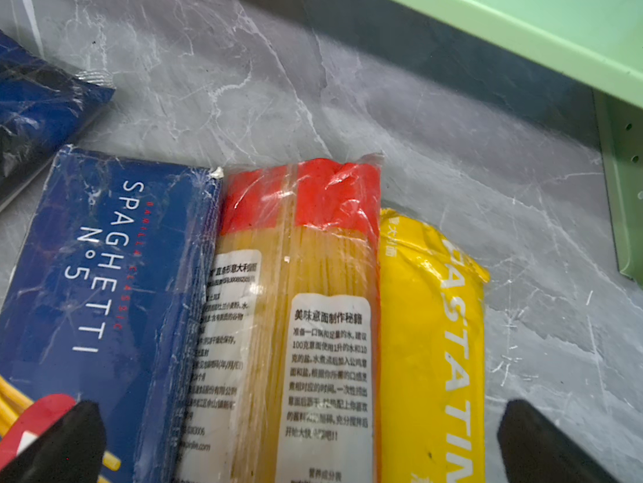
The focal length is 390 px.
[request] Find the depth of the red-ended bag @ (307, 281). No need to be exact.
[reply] Approximately 0.17m.
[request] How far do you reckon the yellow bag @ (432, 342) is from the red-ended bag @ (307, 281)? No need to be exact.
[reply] Approximately 0.07m.
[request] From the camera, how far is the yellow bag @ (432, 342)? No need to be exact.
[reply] Approximately 0.19m.
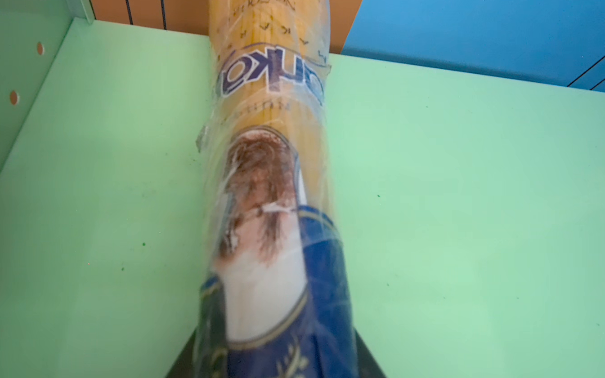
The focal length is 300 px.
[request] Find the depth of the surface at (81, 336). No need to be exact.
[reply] Approximately 0.10m.
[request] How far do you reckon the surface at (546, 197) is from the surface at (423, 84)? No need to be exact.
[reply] Approximately 0.09m.
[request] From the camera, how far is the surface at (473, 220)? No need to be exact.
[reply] Approximately 0.17m.
